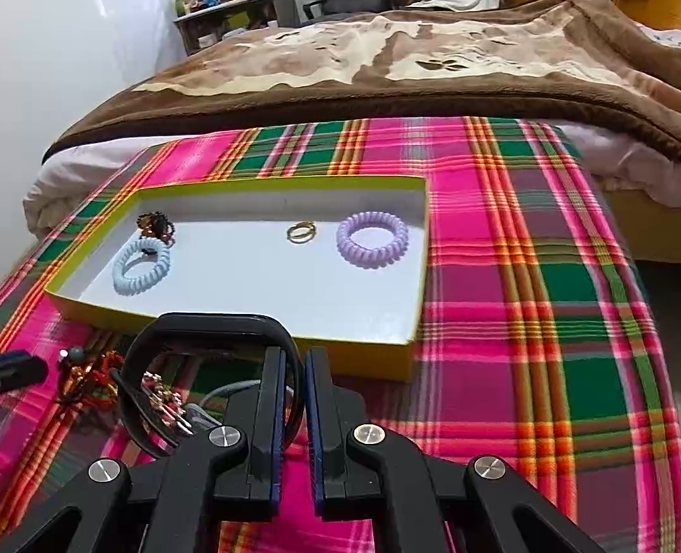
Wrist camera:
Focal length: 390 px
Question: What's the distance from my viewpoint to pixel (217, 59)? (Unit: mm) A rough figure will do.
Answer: 1106 mm

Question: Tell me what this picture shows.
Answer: A black gripper is in front of a shallow box holding coil hair ties and gold-coloured rings on a colourful cloth, with a blanket-covered bed behind it.

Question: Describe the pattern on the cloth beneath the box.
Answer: The cloth has a bright plaid pattern of pink, green, orange and white stripes.

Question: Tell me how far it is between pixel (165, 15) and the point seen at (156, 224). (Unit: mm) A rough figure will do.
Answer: 2484 mm

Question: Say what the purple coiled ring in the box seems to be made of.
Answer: It seems to be made of smooth, flexible plastic.

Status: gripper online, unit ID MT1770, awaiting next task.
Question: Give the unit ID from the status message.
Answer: The unit ID is MT1770.

